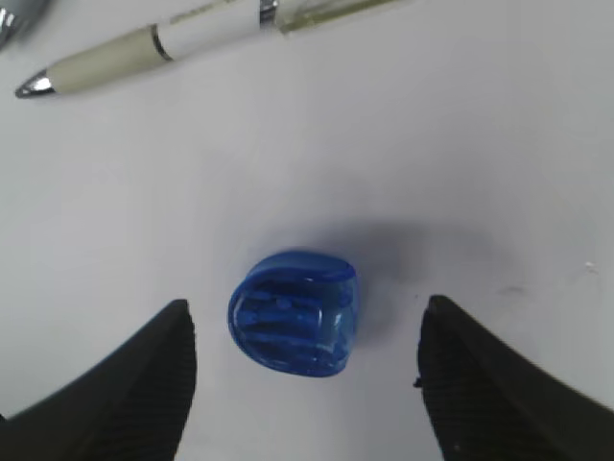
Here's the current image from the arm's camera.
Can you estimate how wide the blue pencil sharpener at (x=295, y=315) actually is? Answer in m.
0.040m

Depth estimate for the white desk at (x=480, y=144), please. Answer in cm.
14.5cm

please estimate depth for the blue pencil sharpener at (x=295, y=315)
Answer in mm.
148mm

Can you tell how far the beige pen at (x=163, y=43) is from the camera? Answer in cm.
14.6cm

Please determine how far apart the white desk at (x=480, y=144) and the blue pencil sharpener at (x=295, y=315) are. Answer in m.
0.078m

